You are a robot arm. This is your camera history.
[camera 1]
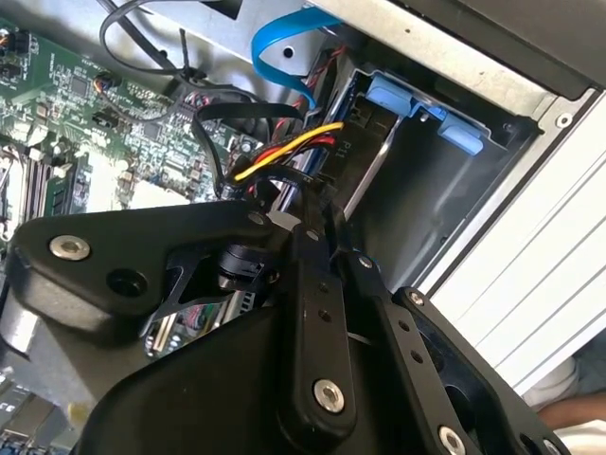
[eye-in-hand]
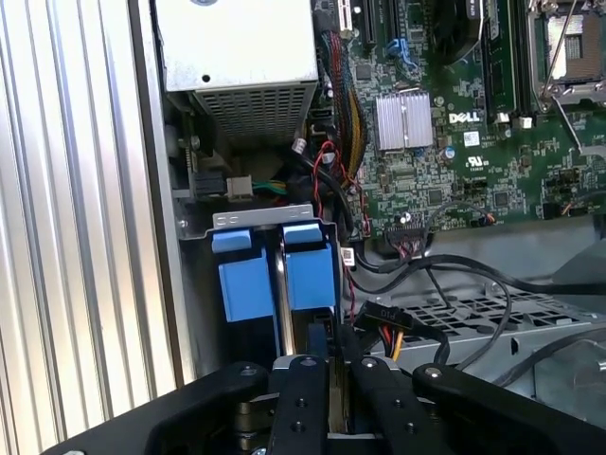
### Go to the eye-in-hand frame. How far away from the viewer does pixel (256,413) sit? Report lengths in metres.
0.102

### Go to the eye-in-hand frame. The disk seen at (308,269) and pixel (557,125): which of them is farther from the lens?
pixel (557,125)

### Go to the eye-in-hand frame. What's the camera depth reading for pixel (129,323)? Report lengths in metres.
0.325

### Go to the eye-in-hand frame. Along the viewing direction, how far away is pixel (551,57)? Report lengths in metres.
0.314

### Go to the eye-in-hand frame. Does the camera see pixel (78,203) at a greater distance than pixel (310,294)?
Yes

